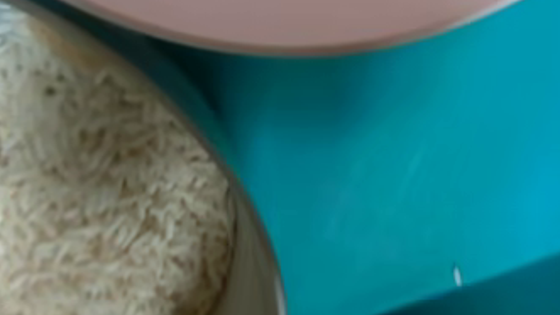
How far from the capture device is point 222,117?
5.05 inches

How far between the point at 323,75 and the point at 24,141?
64 millimetres

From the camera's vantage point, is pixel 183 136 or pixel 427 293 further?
pixel 427 293

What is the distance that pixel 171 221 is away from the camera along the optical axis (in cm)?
12.5

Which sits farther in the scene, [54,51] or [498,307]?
[498,307]

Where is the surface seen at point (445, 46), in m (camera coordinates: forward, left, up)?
(0.119, -0.037, 0.024)

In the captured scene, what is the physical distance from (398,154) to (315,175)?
21 millimetres

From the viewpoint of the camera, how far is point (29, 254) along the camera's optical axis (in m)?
0.125

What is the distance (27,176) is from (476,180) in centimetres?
10.2

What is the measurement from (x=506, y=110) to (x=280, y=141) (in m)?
0.054

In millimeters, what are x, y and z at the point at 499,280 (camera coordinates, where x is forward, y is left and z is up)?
(143, -60, -33)

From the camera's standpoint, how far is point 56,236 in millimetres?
124

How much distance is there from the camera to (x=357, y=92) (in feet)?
0.407

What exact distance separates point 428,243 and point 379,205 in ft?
0.059

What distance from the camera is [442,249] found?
0.465ft

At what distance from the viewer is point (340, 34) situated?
7.2 cm

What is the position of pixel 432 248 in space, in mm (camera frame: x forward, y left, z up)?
(142, -40, -24)

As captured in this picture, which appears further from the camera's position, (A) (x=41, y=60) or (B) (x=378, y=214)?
(B) (x=378, y=214)

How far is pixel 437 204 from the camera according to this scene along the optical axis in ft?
0.446

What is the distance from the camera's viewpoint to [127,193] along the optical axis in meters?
0.122

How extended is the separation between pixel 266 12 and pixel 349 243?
80 millimetres
